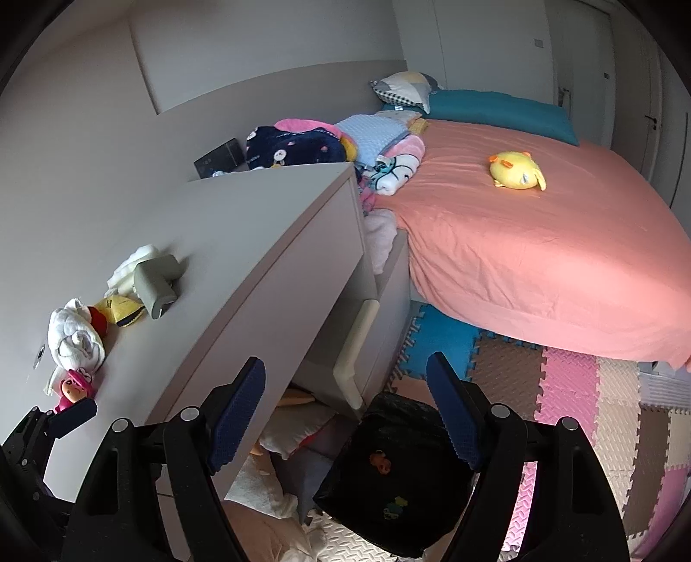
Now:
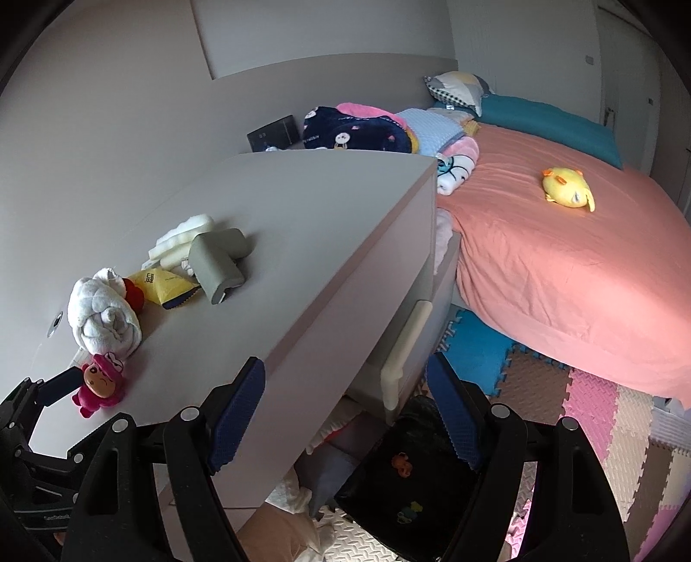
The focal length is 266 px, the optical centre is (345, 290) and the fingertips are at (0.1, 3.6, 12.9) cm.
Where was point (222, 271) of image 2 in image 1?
[155, 291]
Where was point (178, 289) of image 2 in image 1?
[128, 310]
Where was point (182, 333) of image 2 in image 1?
[135, 346]
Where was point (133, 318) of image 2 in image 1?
[96, 338]
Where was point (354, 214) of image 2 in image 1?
[264, 229]
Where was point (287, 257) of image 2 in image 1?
[208, 274]
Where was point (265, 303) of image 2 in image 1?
[195, 314]
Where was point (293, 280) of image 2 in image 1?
[210, 292]
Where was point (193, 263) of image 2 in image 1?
[137, 287]
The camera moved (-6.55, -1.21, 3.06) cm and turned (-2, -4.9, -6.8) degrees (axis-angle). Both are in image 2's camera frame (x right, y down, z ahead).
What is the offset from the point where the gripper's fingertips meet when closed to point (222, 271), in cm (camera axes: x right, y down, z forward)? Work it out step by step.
Same point in image 1: (155, 291)
Lens distortion: too large to triangulate
Depth ≈ 19.5 cm
Right of the camera ≈ -9.8 cm
Down from the camera ≈ -1.5 cm
Offset = (right, down, depth) − fingertips = (-9.8, -1.5, 19.5) − (0.1, 3.6, 12.9) = (-9.9, -5.1, 6.6) cm
Between the fingers? no
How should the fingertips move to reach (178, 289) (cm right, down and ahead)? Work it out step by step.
Same point in image 1: (128, 310)
Lens distortion: too large to triangulate
Depth ≈ 20.4 cm
Right of the camera ≈ -15.0 cm
Down from the camera ≈ -0.1 cm
Offset = (right, down, depth) − fingertips = (-15.0, -0.1, 20.4) − (0.1, 3.6, 12.9) = (-15.1, -3.7, 7.5) cm
Between the fingers? no
